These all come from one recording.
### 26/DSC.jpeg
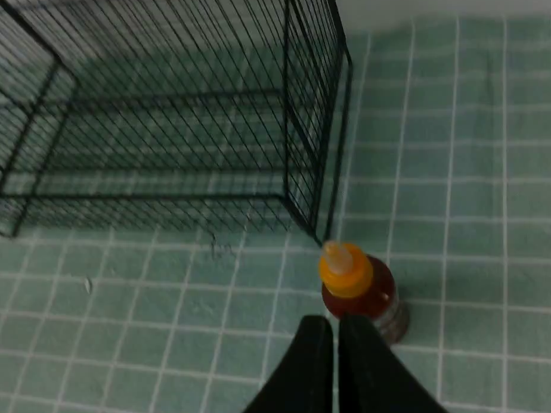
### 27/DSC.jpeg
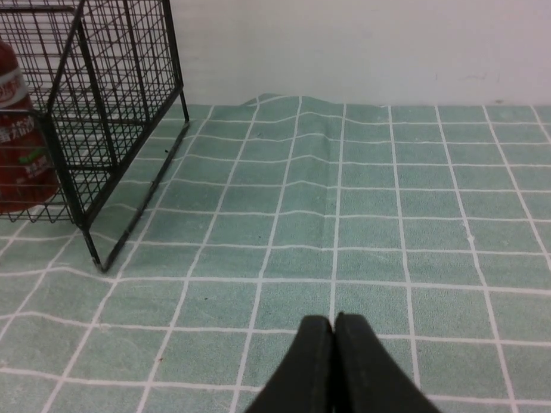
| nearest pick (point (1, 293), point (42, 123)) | point (42, 123) |
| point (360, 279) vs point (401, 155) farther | point (401, 155) |
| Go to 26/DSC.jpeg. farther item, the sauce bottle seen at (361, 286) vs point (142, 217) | point (142, 217) |
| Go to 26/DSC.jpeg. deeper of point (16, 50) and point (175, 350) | point (16, 50) |
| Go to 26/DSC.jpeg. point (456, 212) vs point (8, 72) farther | point (8, 72) |
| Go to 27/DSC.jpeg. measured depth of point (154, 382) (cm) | 30.0 |
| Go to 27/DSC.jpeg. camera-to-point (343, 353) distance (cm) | 9.5 |
